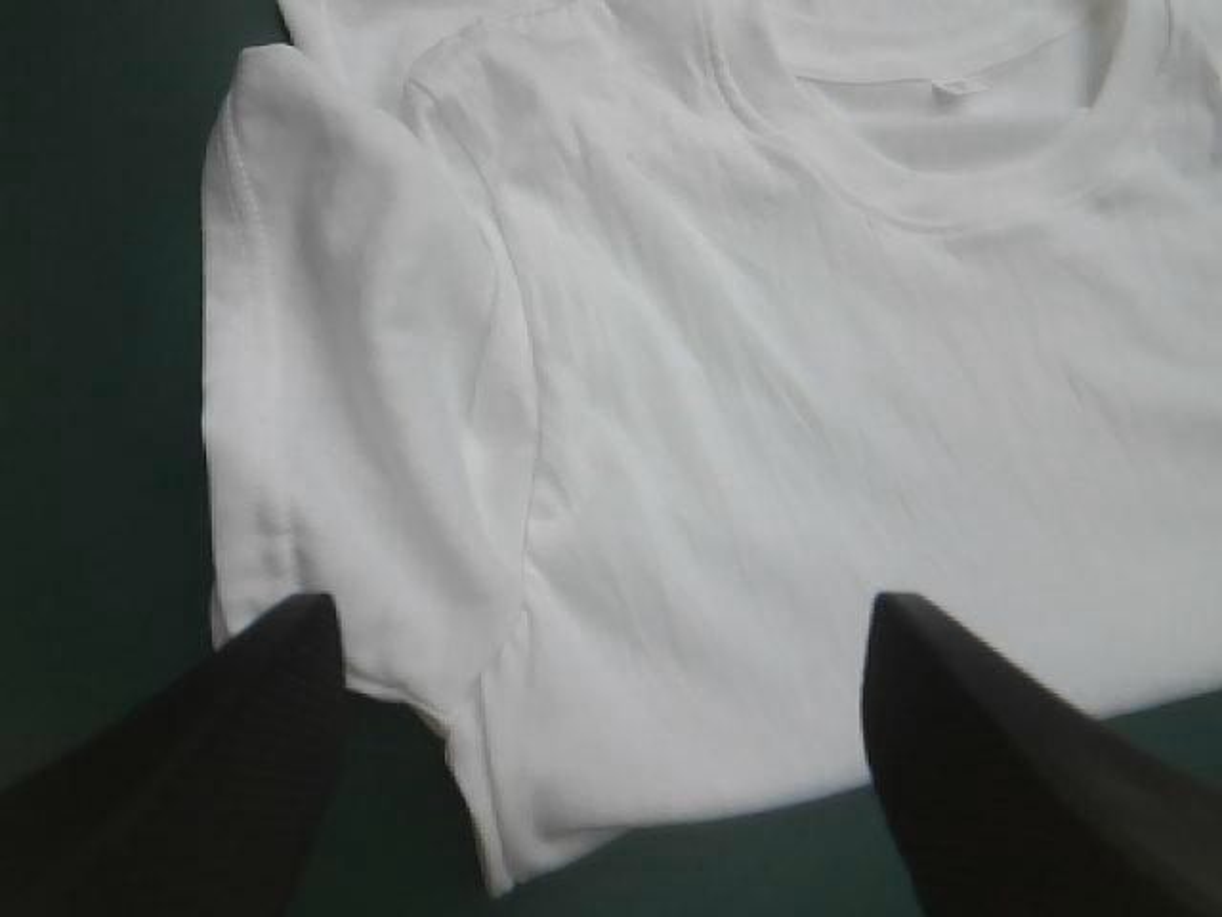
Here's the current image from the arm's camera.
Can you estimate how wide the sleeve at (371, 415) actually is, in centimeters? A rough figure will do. 9 centimeters.
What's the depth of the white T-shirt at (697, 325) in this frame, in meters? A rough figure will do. 0.30 meters.
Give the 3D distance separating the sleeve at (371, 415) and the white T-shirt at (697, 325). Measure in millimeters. 105 millimeters.
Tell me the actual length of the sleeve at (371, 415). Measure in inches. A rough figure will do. 7 inches.
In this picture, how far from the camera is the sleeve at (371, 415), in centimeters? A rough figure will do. 26 centimeters.
